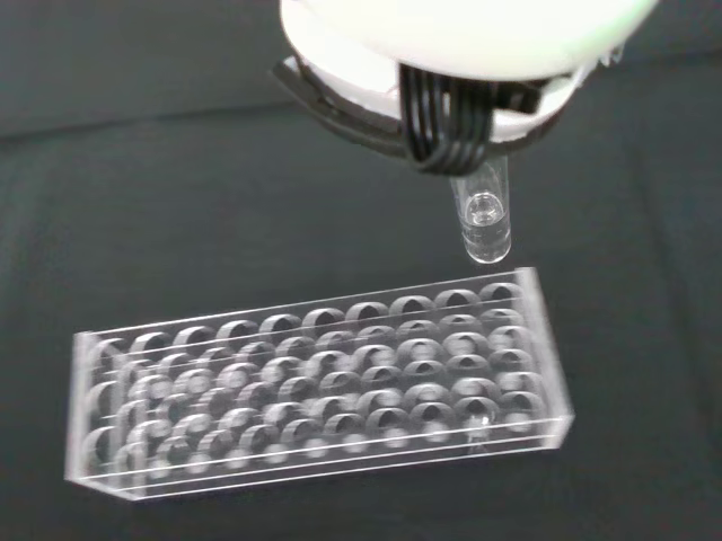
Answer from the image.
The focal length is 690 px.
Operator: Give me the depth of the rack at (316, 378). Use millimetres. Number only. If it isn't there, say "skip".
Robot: 425
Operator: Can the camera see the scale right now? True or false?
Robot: False
